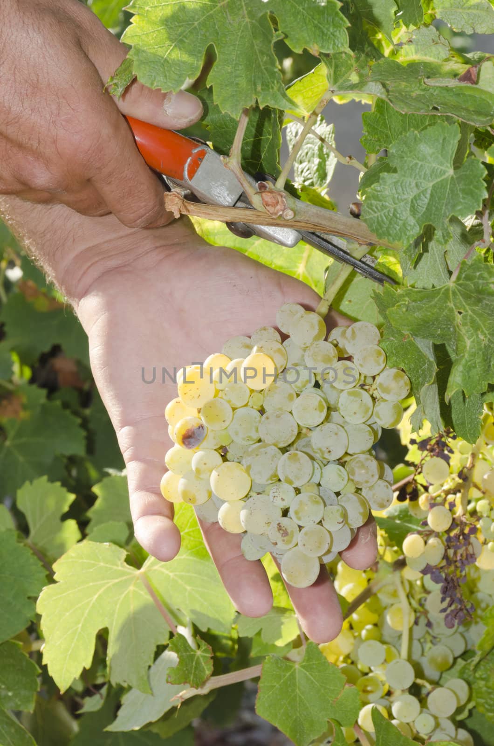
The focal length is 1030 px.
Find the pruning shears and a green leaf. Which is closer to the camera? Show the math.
Pruning shears: pixel (229, 192), depth ≈ 44.1 cm
Green leaf: pixel (95, 610), depth ≈ 51.2 cm
Depths: 44.1 < 51.2
Closer to the camera: pruning shears
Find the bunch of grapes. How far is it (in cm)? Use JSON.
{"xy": [286, 438], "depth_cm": 41.1}
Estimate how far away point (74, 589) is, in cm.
51.3
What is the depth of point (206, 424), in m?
0.418
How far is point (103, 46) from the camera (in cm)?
45.2
